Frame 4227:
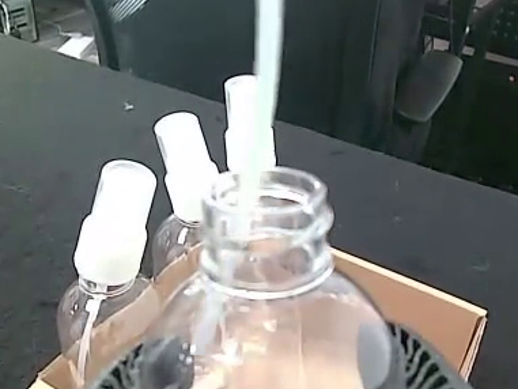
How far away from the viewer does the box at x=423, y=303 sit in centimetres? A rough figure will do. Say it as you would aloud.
Thirty centimetres
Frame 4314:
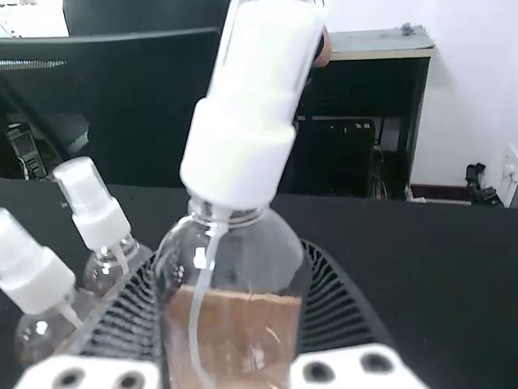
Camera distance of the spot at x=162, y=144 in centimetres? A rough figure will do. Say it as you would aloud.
Sixty-two centimetres
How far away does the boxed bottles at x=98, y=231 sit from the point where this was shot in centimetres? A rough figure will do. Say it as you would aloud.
Eighteen centimetres
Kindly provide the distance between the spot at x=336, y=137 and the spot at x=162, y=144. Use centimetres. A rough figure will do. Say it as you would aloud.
Ninety centimetres
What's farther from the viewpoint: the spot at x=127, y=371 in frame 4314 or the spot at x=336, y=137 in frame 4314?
The spot at x=336, y=137 in frame 4314
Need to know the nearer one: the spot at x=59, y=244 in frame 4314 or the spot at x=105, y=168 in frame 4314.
The spot at x=59, y=244 in frame 4314
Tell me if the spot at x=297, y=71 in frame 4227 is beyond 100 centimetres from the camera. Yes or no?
No
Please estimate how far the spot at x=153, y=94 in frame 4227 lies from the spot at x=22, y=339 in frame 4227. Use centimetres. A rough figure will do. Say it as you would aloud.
Twenty-six centimetres
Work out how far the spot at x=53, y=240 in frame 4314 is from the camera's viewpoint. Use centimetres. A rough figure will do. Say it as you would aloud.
Thirty-six centimetres
